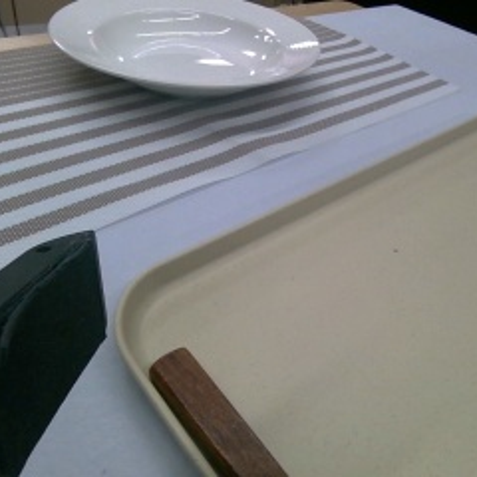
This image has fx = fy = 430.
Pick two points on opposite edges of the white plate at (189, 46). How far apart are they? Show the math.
True size ~ 19.5 cm
Edge pixels: (62, 47), (318, 47)
Size in pixels = 318 - 62 = 256 px
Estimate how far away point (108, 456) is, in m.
0.14
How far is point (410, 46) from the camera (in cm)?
50.6
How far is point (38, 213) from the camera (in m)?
0.22
